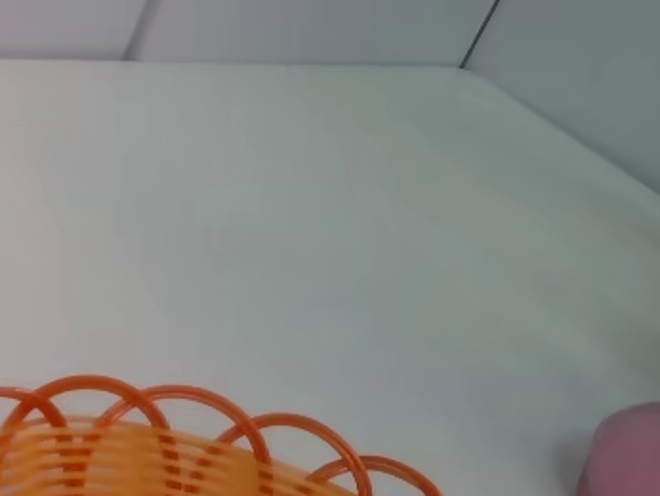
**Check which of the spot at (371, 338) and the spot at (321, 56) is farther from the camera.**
spot at (321, 56)

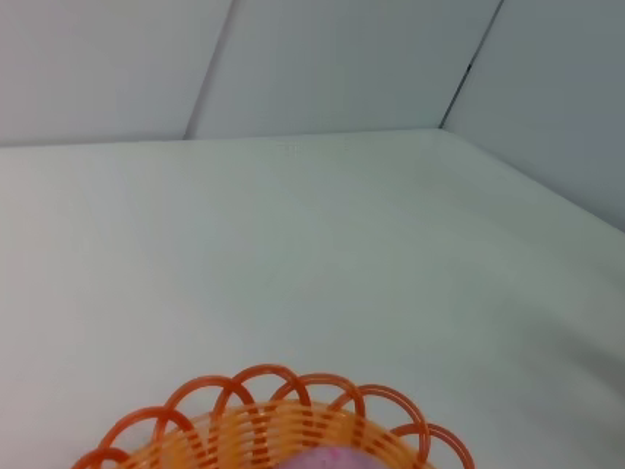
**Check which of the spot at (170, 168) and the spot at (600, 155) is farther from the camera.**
spot at (600, 155)

